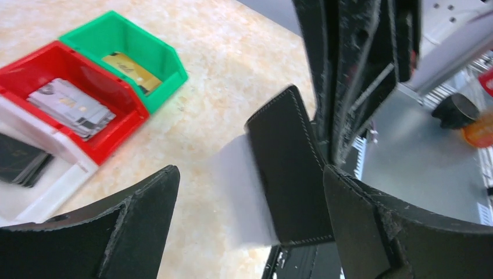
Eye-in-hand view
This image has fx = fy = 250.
- the gold card at (117, 59) ↔ the green bin at (108, 35) distance: 0.05 metres.
- the card holder at (288, 159) end-to-end length: 0.10 metres.
- sensor-to-gold card distance: 0.50 metres.
